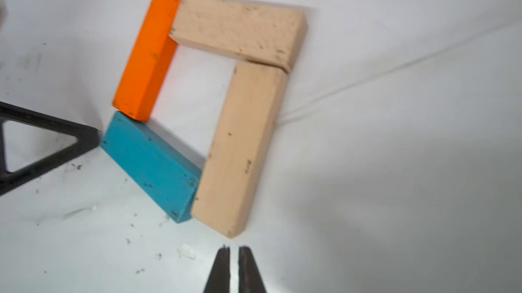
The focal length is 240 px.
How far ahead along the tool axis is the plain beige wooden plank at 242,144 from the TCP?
~0.056 m
